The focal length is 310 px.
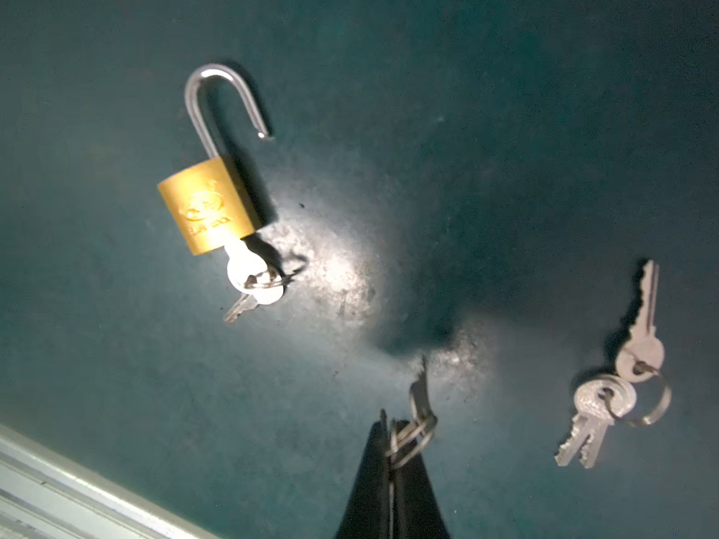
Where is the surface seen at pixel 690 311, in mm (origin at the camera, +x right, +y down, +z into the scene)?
(109, 13, 91)

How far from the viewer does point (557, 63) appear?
0.080 meters

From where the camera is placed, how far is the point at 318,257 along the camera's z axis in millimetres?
114

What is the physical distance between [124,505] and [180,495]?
0.038 m

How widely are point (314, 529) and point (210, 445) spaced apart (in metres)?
0.065

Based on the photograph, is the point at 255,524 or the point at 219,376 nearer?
the point at 219,376

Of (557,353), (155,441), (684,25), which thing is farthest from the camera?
(155,441)

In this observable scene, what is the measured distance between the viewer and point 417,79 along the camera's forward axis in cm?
8.9

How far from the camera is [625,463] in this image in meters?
0.113

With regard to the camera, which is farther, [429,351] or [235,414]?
[235,414]

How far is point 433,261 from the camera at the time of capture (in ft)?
0.346

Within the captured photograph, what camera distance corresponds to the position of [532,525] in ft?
0.433

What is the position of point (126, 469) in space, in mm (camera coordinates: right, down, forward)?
(-116, 94, 175)

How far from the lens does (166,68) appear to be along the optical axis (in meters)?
0.106

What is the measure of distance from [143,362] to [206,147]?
9.7 centimetres

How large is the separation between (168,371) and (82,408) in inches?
2.23

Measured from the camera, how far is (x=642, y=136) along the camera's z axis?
8.0 cm

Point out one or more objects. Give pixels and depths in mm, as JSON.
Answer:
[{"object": "mat", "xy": [77, 306], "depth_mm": 146}]
